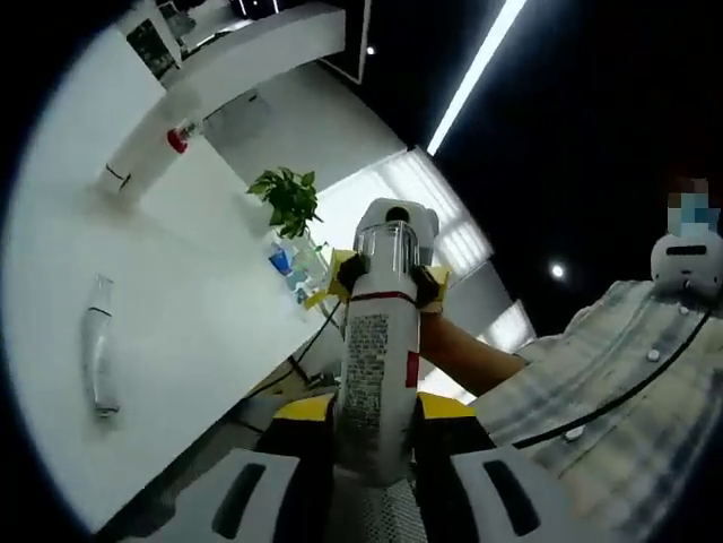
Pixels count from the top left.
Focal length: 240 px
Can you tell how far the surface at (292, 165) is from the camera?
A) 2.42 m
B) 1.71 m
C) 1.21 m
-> A
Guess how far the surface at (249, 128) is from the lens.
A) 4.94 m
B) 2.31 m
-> B
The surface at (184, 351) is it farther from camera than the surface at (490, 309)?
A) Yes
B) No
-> B
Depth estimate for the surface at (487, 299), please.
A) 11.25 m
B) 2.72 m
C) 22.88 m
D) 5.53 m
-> B
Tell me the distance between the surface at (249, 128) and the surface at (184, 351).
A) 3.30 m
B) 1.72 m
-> A
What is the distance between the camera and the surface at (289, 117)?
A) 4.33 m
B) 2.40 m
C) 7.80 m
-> B
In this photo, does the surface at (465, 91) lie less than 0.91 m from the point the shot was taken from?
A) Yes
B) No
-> B
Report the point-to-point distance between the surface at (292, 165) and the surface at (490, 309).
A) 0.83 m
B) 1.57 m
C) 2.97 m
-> C
